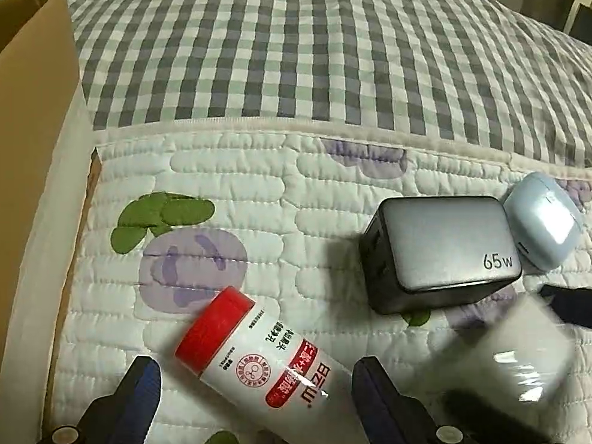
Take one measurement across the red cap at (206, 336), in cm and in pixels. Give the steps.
Real span ≈ 3.2 cm
Endpoints: (185, 364), (240, 292)
Span in pixels = √((240 - 185)² + (364 - 292)²) = 91 px
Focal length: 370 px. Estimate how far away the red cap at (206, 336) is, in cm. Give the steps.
Distance = focal length × real span / span in pixels = 370 × 3.2 / 91 = 13.0 cm
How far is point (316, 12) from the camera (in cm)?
20.4
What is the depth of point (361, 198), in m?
0.170
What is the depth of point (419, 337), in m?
0.146
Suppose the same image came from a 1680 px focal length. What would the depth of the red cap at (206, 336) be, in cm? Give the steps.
Distance = focal length × real span / span in pixels = 1680 × 3.2 / 91 = 59.1 cm
